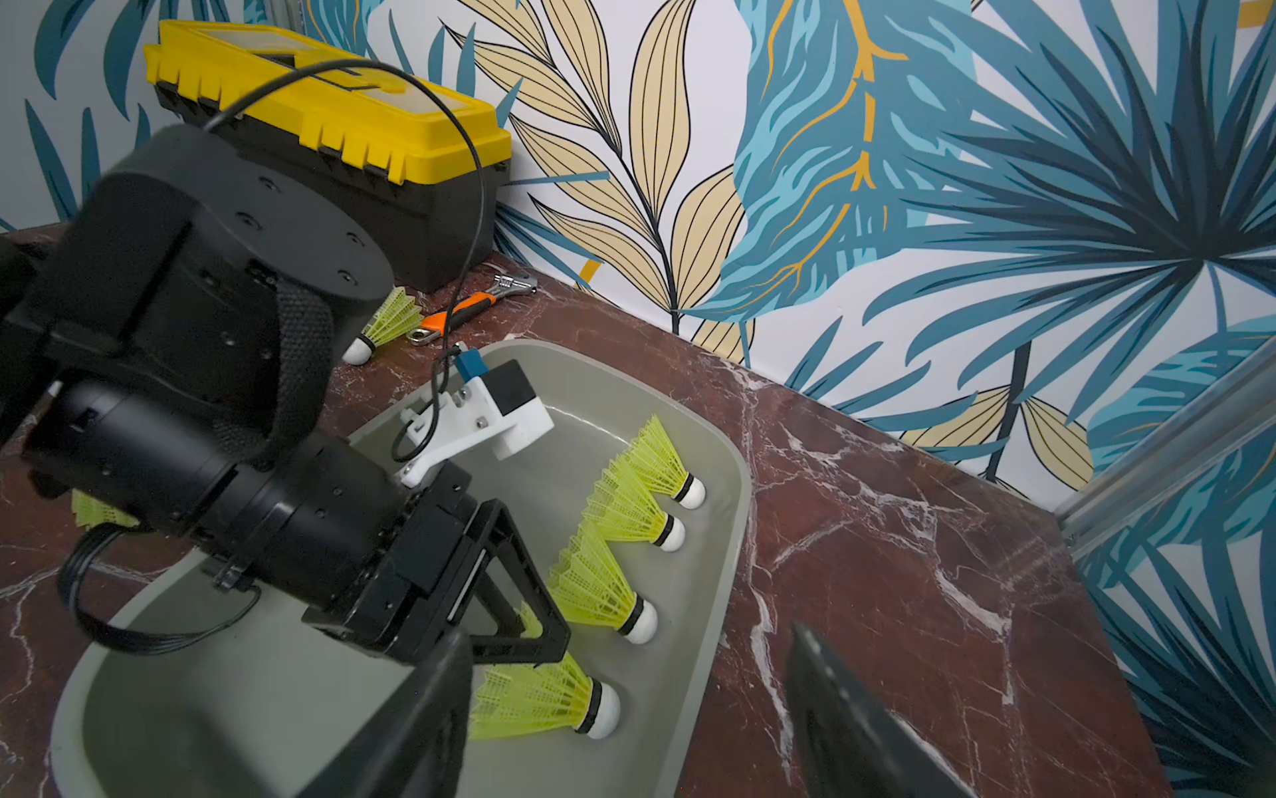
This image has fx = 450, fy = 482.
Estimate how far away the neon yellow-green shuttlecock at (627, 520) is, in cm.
32.7
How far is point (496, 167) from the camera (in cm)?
54.0
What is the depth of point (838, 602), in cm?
36.9
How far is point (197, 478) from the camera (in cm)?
15.0
